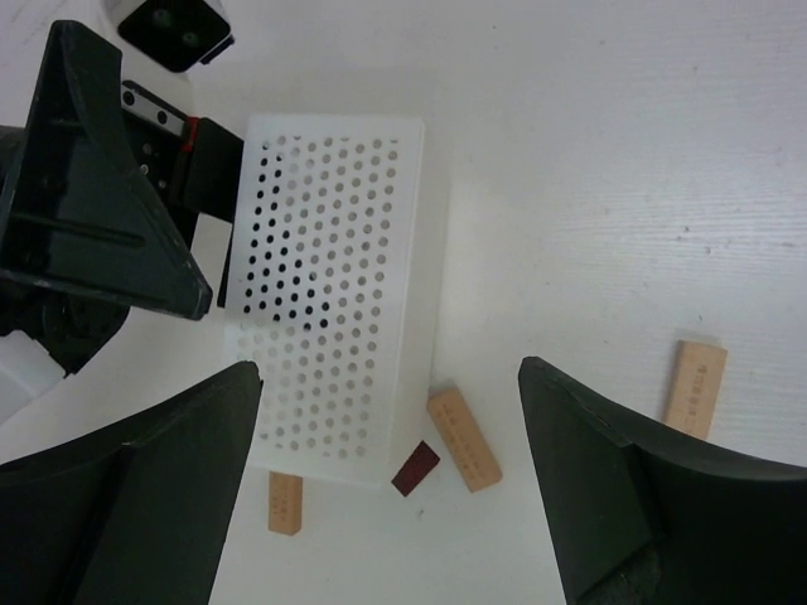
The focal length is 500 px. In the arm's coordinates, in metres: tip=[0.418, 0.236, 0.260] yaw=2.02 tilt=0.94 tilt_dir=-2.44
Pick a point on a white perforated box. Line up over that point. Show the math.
White perforated box: at (337, 259)
Where the gripper would land: (506, 338)
Error right in the picture ≈ -0.069 m
Error up in the picture ≈ 0.049 m
Picture right, in the arm's axes = (cos(yaw), sin(yaw)) = (cos(2.02), sin(2.02)) = (-0.434, 0.901)
Picture up, in the arm's axes = (-sin(yaw), cos(yaw)) = (-0.901, -0.434)
Move = error right × picture right + error up × picture up = -0.069 × (-0.434, 0.901) + 0.049 × (-0.901, -0.434) = (-0.014, -0.083) m
New position = tip + move = (0.418, 0.236) + (-0.014, -0.083) = (0.404, 0.153) m
Distance to move = √((-0.014)² + (-0.083)²) = 0.084 m
Lined up before moving (within 0.02 m)? 0.084 ≥ 0.02, so no
